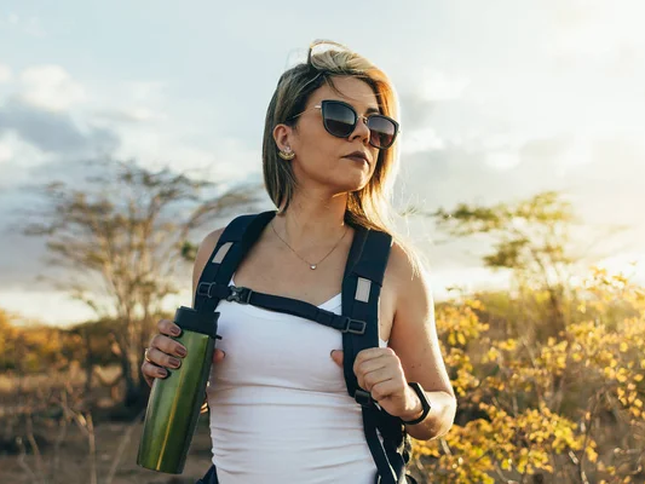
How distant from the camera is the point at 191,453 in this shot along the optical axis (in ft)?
37.2

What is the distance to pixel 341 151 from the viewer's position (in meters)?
1.97

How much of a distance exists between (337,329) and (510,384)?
314 centimetres

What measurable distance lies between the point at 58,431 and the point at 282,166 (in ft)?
42.4

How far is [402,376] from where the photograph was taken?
5.26ft

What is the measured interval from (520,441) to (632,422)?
718 millimetres

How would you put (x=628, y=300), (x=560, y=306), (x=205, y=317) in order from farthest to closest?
(x=560, y=306) > (x=628, y=300) > (x=205, y=317)

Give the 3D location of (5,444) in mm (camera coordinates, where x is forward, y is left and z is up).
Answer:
(12057, 5173, -3307)

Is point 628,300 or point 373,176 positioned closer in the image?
point 373,176

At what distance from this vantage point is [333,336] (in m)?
1.73

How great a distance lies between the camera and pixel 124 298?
1960 cm

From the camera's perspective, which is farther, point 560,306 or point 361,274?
point 560,306

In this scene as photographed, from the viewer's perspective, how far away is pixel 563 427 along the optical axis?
4.08 metres

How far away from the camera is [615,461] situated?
4.45 m

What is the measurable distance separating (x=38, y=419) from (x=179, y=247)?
7778 millimetres

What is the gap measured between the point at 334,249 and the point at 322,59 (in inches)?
21.6

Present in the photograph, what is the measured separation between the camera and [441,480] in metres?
4.43

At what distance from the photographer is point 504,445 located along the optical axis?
429 centimetres

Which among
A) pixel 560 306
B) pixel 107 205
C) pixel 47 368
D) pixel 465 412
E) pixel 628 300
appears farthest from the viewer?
pixel 107 205

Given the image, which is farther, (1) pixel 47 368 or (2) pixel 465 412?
(1) pixel 47 368

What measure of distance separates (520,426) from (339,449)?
273 centimetres

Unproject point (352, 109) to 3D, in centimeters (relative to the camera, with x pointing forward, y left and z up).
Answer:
(200, -8, 36)

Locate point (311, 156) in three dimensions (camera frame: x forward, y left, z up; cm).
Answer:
(201, 3, 23)
